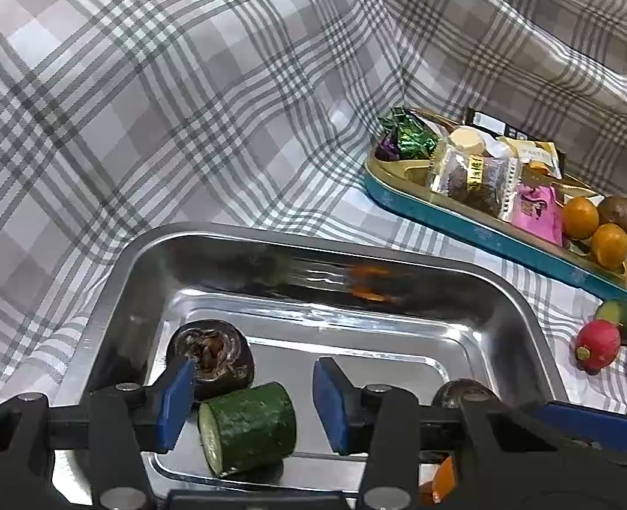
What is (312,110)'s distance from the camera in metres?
0.38

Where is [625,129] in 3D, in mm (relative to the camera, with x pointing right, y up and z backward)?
(405, 158, -455)

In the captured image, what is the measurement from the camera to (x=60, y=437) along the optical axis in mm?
81

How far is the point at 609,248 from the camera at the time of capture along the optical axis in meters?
0.32

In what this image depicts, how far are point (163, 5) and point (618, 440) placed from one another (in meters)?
0.34

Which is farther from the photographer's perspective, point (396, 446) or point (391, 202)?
point (391, 202)

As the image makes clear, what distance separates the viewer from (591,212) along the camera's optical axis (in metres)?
0.34

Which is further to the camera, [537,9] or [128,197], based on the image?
[537,9]

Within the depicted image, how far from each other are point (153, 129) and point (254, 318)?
5.33 inches

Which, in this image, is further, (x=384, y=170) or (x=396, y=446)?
(x=384, y=170)

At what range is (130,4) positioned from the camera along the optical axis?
23.0 centimetres

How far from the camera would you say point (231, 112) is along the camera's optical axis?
12.11 inches

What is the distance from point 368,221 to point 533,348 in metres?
0.17

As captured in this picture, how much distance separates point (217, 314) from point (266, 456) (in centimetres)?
10.3

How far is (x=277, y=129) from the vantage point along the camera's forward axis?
34.8 centimetres

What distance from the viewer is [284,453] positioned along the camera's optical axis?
0.18 meters

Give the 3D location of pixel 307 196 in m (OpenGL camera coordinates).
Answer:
(-0.005, 0.049, -0.370)

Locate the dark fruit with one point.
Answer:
(211, 355)
